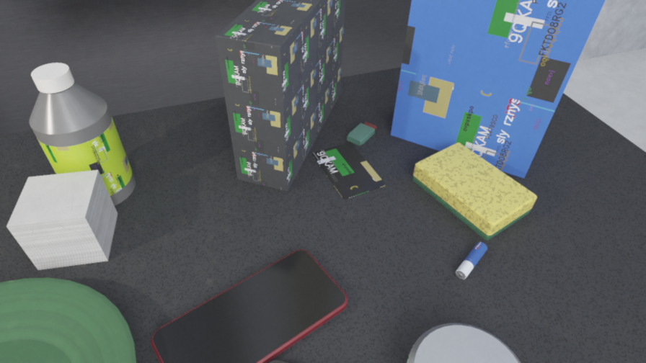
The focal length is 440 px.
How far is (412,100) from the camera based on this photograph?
0.51 m

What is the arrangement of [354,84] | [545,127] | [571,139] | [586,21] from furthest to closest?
[354,84], [571,139], [545,127], [586,21]

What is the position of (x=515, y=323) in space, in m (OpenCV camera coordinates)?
(0.163, 0.121, 0.372)

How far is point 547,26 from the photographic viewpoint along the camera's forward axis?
398 millimetres

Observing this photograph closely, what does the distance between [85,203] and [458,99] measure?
0.39m

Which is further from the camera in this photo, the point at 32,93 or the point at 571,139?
the point at 32,93

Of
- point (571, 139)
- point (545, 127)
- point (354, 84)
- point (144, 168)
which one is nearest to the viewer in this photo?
point (545, 127)

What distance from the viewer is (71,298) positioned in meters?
0.36

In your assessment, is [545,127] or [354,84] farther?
[354,84]

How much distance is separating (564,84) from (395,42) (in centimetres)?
65.2

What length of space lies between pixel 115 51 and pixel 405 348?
759 millimetres

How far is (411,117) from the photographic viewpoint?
0.53 metres

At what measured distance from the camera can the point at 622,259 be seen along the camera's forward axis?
423 millimetres

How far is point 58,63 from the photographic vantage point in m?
0.39

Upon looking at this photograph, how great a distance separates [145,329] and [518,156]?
41.6 cm

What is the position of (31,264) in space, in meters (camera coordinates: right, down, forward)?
(-0.271, 0.077, 0.406)

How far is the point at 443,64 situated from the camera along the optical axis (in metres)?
0.47

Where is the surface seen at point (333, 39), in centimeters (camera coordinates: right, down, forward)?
(1.3, -17.1, 52.5)

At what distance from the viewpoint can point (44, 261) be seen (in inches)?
15.60

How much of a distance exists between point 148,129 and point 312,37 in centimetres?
25.6

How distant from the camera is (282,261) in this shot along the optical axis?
15.92 inches

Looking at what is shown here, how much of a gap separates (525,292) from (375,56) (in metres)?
0.75
